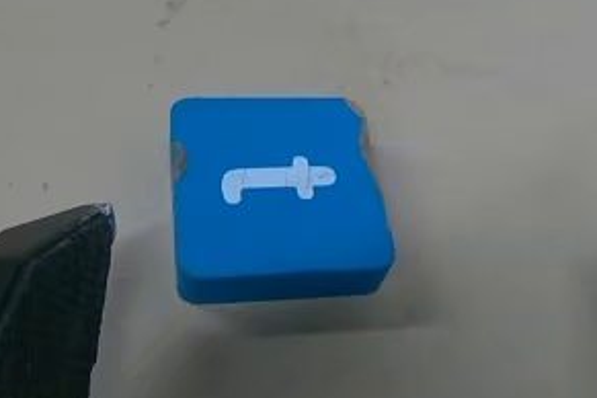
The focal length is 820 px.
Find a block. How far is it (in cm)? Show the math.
Position in the image: (280, 210)
Edge pixels: (173, 201), (380, 193)
Span in the image = sqrt((380 - 173)^2 + (201 - 193)^2) = 207 px
True span: about 3.0 cm
Distance from the camera = focal length * true span / span in the image = 820 * 3.0 / 207 = 11.9 cm
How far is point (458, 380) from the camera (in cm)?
12.3
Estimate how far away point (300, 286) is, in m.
0.113
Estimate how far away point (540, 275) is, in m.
0.134
